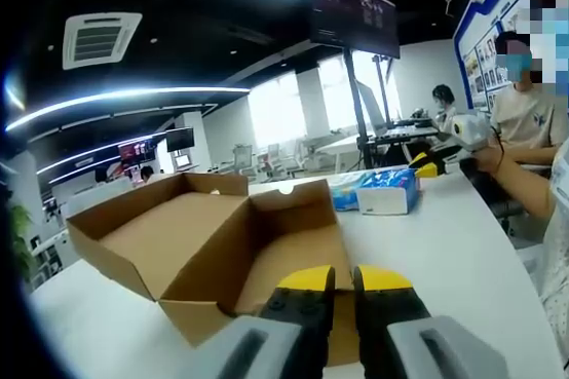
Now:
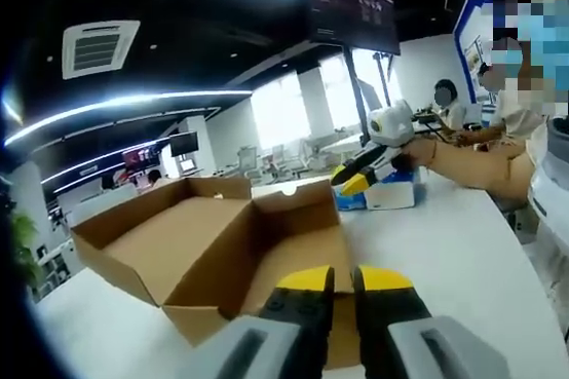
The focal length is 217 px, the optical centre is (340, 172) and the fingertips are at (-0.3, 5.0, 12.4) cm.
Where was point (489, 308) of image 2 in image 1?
[485, 309]
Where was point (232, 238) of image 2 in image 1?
[229, 235]
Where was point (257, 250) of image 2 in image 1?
[253, 247]
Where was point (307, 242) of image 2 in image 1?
[303, 241]
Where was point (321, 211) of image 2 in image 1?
[318, 210]
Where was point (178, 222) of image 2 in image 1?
[174, 216]
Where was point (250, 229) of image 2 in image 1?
[246, 226]
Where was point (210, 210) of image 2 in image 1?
[206, 205]
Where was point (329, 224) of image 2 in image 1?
[325, 223]
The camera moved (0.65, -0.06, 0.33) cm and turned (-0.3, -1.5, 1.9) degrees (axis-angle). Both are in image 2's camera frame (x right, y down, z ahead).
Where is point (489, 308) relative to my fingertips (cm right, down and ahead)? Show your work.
Same point in image 1: (485, 309)
Lens distortion: too large to triangulate
Estimated depth ≈ 13.1 cm
Right of the camera ≈ 13.5 cm
Down from the camera ≈ 12.3 cm
Offset = (right, down, depth) − fingertips = (13.5, 12.3, 13.1) − (-0.3, 5.0, 12.4) = (13.8, 7.3, 0.7) cm
Between the fingers? no
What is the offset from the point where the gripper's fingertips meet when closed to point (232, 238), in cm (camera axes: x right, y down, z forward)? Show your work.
Same point in image 1: (229, 235)
Lens distortion: too large to triangulate
Estimated depth ≈ 24.3 cm
Right of the camera ≈ -13.8 cm
Down from the camera ≈ 8.4 cm
Offset = (right, down, depth) − fingertips = (-13.8, 8.4, 24.3) − (-0.3, 5.0, 12.4) = (-13.5, 3.4, 11.9) cm
Between the fingers? no
